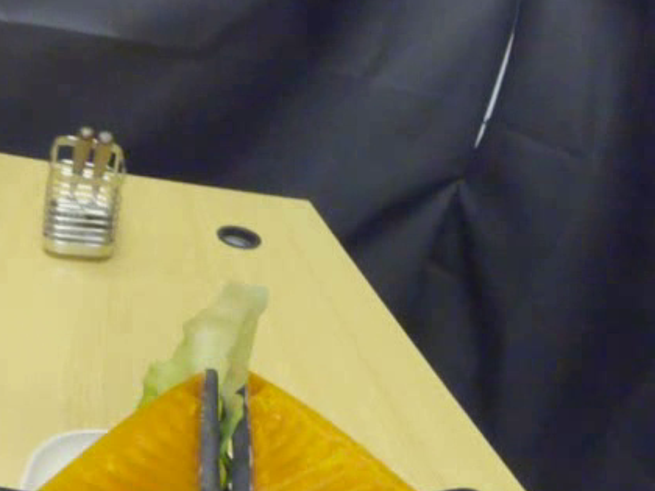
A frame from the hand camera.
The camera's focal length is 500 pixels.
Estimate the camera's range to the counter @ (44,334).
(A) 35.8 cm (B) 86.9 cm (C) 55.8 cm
A
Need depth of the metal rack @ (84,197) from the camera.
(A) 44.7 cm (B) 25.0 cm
A
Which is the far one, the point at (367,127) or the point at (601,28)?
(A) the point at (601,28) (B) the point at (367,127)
B
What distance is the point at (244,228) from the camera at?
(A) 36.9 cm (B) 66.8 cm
B
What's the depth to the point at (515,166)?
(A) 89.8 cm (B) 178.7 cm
A
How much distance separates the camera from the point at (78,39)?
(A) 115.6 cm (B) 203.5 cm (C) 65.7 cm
C
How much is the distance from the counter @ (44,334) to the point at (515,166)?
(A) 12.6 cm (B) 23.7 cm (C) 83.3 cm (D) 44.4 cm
C
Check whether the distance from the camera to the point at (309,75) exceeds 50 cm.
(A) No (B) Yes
B
